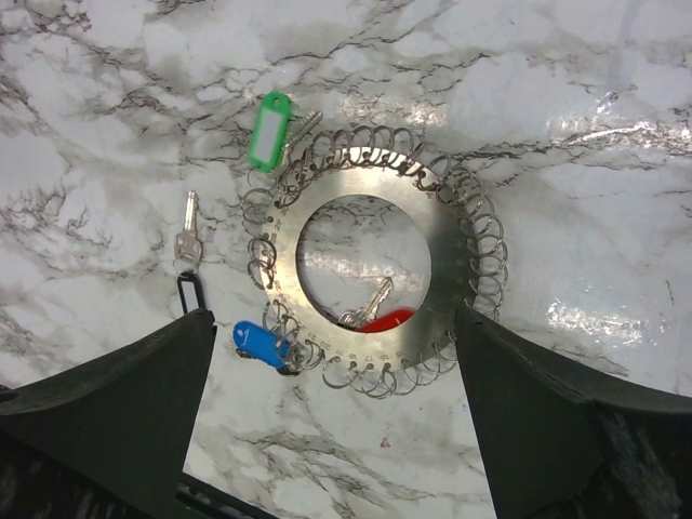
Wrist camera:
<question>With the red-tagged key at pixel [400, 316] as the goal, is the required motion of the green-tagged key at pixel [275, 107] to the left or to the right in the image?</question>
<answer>right</answer>
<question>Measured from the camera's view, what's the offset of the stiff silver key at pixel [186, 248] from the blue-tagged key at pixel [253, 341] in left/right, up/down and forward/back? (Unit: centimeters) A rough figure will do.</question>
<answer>5 left, 7 up, 1 forward</answer>
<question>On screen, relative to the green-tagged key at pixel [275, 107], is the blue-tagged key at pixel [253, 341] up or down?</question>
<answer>down</answer>
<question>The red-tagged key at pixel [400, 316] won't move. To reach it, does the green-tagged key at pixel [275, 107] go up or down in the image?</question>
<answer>down</answer>
